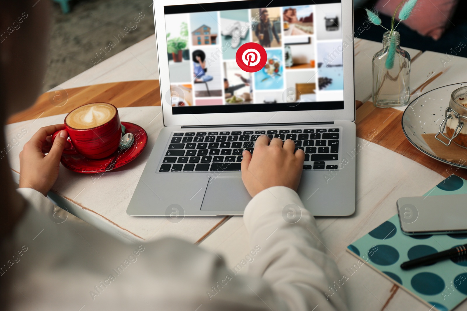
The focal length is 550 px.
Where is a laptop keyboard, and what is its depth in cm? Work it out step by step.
Location: (242, 140)
Edges: (165, 153), (337, 143)
Apparent span = √((337 - 165)² + (153 - 143)²) = 172 px
Physical span ≈ 27.0 cm
Distance = focal length × physical span / apparent span = 550 × 27.0 / 172 = 86.3 cm
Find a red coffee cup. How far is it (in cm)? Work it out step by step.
Location: (94, 135)
Edges: (52, 141), (121, 127)
Apparent span = √((121 - 52)² + (141 - 127)²) = 70 px
Physical span ≈ 10.8 cm
Distance = focal length × physical span / apparent span = 550 × 10.8 / 70 = 84.9 cm
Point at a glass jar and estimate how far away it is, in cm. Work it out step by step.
Location: (390, 75)
Edges: (390, 105), (394, 31)
Apparent span = √((394 - 390)² + (105 - 31)²) = 74 px
Physical span ≈ 12.5 cm
Distance = focal length × physical span / apparent span = 550 × 12.5 / 74 = 92.9 cm
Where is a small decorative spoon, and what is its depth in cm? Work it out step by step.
Location: (122, 147)
Edges: (106, 171), (131, 133)
Apparent span = √((131 - 106)² + (171 - 133)²) = 45 px
Physical span ≈ 7.3 cm
Distance = focal length × physical span / apparent span = 550 × 7.3 / 45 = 89.2 cm
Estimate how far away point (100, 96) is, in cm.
106.8
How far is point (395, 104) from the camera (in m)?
0.935
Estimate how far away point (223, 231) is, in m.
0.746
